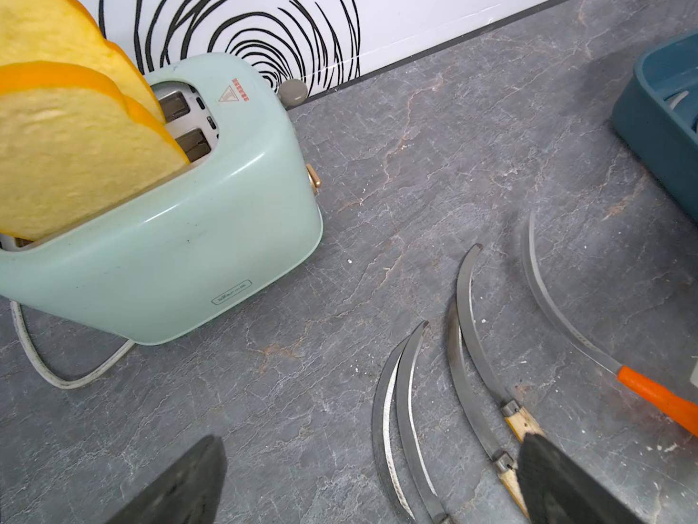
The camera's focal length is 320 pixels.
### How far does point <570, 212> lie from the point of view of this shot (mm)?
366

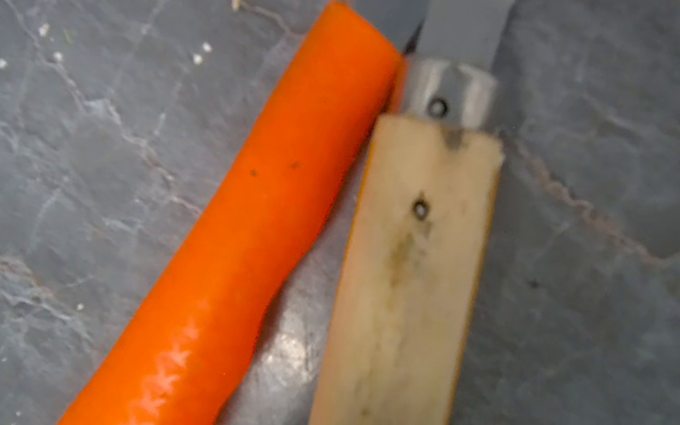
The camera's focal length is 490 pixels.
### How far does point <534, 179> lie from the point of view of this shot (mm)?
83

